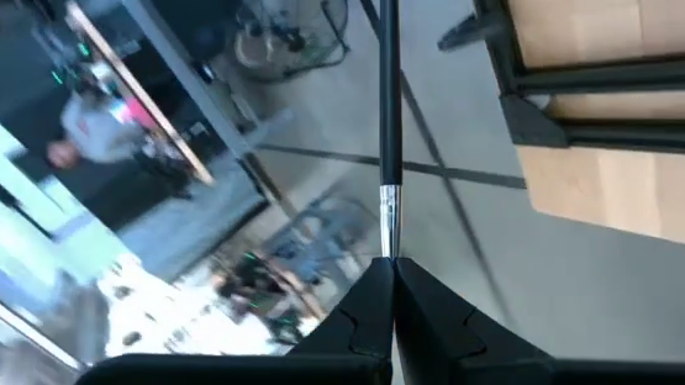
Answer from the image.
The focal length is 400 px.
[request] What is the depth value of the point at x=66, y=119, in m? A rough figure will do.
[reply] 3.0 m
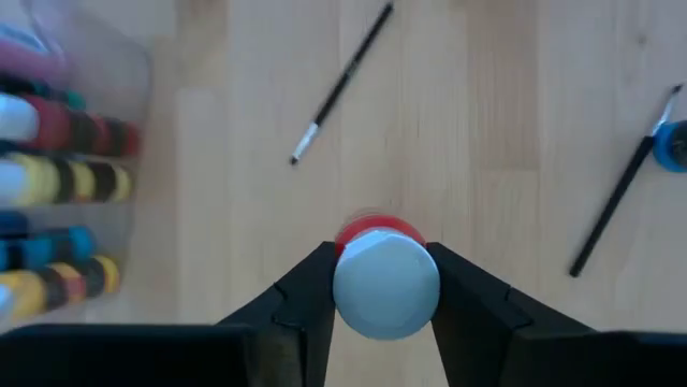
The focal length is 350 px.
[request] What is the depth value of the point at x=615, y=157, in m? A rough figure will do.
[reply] 0.2 m
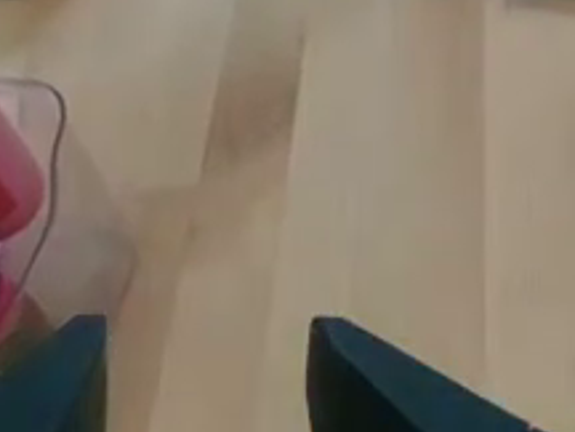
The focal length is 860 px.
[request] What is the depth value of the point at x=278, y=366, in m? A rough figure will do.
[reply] 0.4 m
